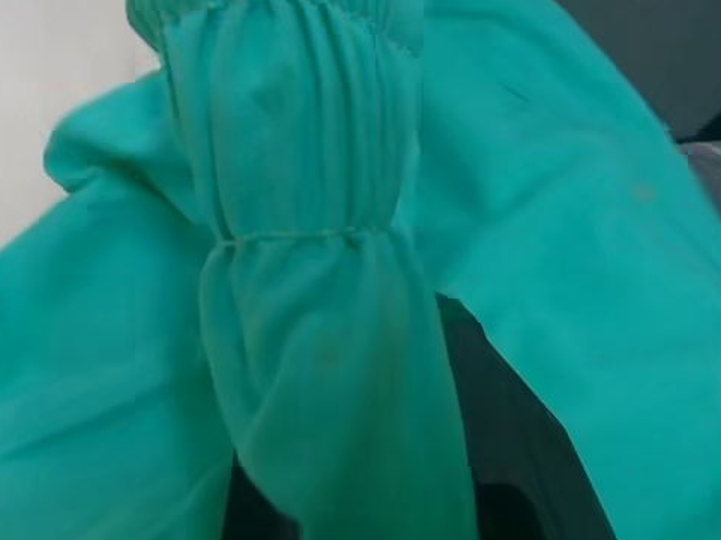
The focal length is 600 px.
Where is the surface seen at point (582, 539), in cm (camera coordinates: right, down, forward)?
(2.2, 2.7, 6.0)

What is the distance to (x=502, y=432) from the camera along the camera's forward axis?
0.217 feet

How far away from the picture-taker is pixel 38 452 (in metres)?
0.114

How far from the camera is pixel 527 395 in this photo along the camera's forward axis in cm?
6.9

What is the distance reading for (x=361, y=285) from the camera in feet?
0.214

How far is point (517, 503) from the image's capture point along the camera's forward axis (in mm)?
63

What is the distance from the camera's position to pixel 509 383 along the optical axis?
69 mm

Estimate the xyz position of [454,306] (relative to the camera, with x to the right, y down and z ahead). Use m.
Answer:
(0.011, 0.004, 0.072)

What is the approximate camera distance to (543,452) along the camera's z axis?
0.065m

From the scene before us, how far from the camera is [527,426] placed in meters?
0.066

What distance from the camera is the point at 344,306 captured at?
0.065 meters
